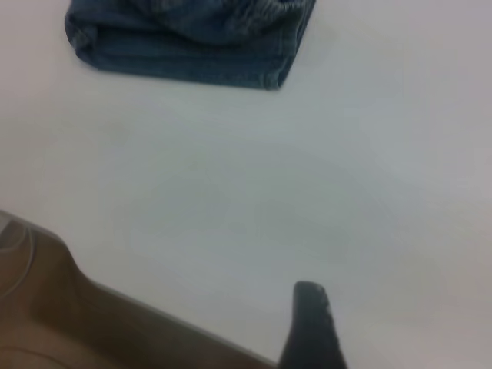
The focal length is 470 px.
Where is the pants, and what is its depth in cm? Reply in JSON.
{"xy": [193, 42], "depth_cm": 54.1}
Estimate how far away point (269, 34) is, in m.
0.53
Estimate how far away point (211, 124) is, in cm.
50.2
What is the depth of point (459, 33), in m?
0.57
